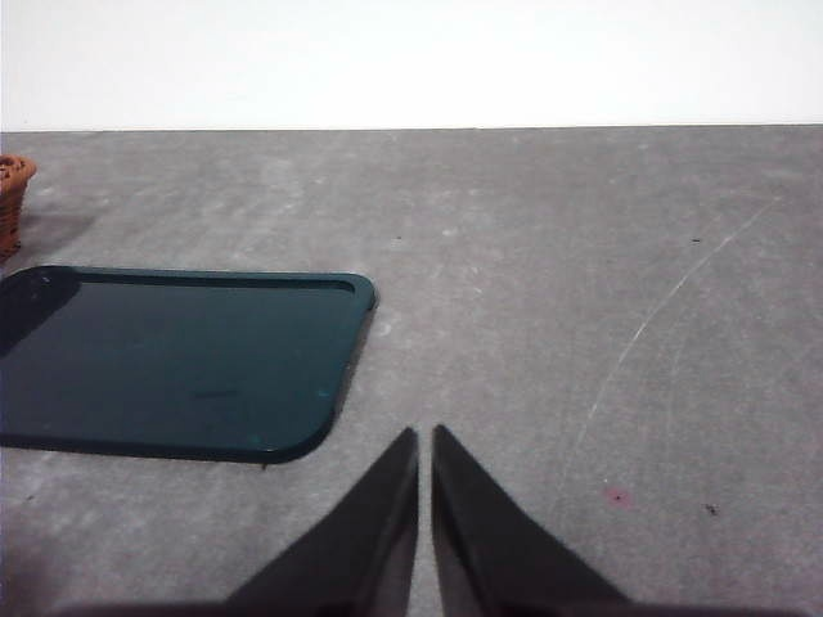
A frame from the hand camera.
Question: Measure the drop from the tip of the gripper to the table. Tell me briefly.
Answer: I'd estimate 0.116 m.

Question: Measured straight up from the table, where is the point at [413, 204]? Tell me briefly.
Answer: It's 0.000 m up.

